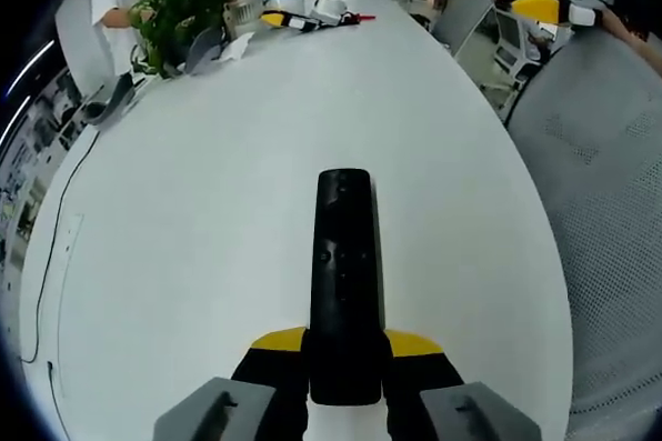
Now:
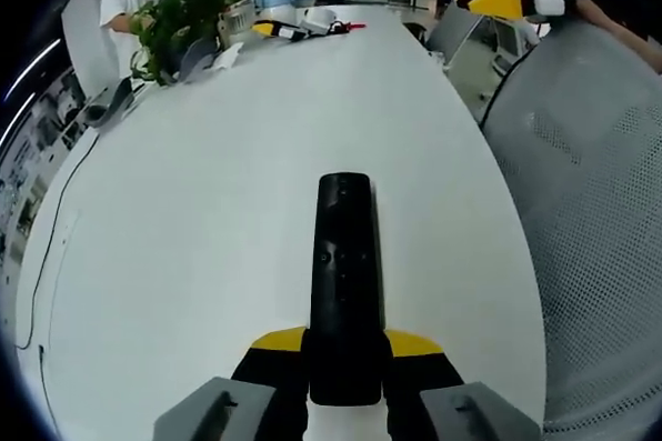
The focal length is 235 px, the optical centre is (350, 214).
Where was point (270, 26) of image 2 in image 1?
[280, 16]
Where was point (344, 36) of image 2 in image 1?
[355, 27]
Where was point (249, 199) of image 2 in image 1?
[283, 197]
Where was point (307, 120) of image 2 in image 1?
[334, 114]
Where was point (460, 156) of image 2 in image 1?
[487, 154]
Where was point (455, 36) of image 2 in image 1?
[462, 28]
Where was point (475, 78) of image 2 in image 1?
[477, 69]
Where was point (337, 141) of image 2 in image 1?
[369, 137]
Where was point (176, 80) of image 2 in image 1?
[181, 72]
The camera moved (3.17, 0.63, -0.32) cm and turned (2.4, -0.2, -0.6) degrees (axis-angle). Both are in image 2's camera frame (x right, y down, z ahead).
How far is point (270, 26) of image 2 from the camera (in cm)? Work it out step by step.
Same point in image 1: (280, 16)
Lens distortion: too large to triangulate
Depth by eye ≈ 37.0 cm
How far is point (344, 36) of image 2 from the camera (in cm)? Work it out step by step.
Same point in image 1: (355, 27)
Lens distortion: too large to triangulate
Depth by eye ≈ 45.7 cm
